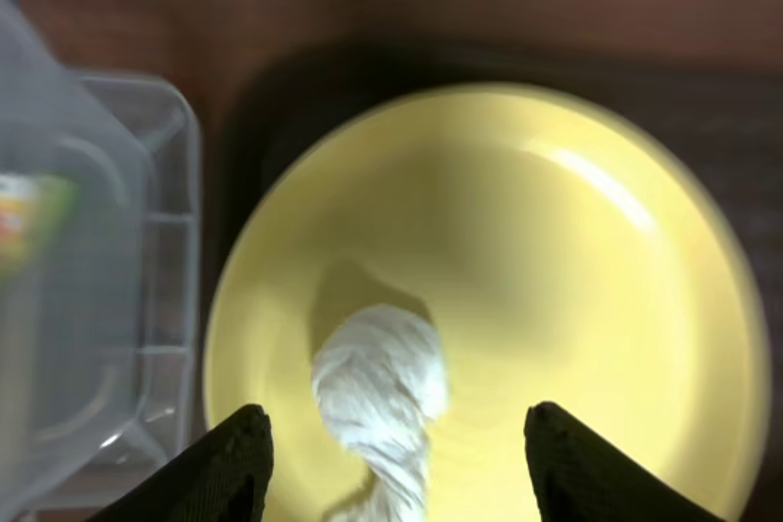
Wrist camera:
> How far is the plate seen at (489,209) from the end of the gripper fingers?
[A] 2.5 inches
[B] 4.0 inches
B
